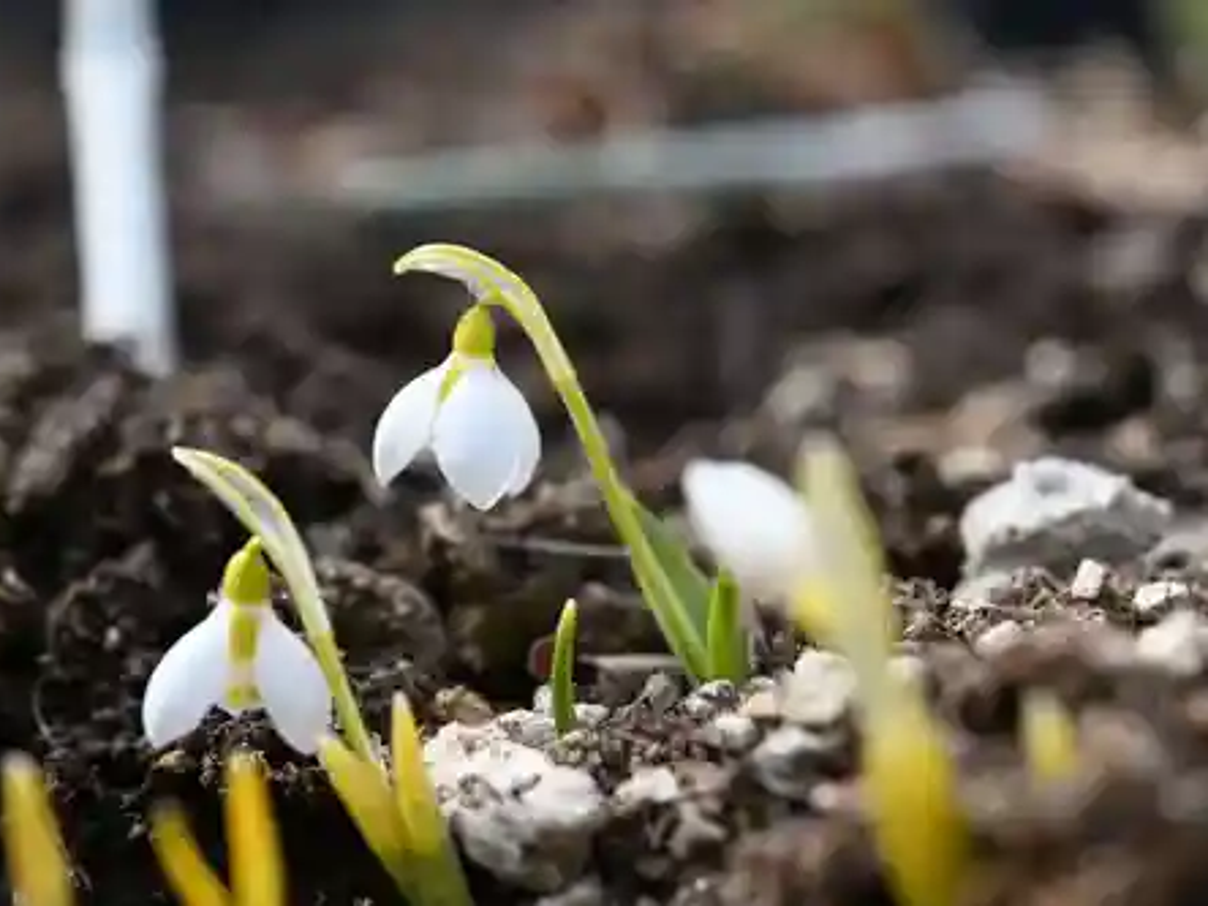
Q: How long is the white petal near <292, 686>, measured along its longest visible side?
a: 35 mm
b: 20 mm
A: b
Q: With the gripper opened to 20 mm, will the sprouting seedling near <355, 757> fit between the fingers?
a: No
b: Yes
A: a
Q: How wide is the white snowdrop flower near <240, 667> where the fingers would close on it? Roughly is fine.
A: 23 mm
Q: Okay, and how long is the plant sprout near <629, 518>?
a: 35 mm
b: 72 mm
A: b
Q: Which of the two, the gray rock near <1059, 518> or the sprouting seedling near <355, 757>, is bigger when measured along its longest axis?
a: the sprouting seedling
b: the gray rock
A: a
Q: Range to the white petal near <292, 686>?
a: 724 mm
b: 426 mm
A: b
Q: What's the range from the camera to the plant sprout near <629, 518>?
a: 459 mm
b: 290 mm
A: a
